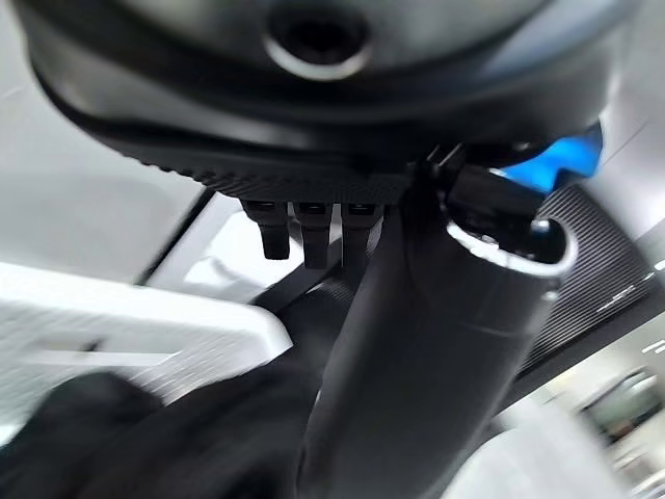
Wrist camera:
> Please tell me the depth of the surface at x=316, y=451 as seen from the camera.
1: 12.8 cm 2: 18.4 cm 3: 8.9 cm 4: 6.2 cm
3
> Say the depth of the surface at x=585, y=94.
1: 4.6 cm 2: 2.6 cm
1
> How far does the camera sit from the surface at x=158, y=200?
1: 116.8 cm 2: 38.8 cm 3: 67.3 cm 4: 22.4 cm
4
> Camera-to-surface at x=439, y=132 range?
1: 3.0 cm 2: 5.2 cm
2
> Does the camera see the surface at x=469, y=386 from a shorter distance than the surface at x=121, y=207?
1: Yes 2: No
1
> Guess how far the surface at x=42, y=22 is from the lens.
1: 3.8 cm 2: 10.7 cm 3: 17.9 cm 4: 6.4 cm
1
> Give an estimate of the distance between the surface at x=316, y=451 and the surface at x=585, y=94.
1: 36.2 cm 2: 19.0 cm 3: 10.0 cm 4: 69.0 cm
3
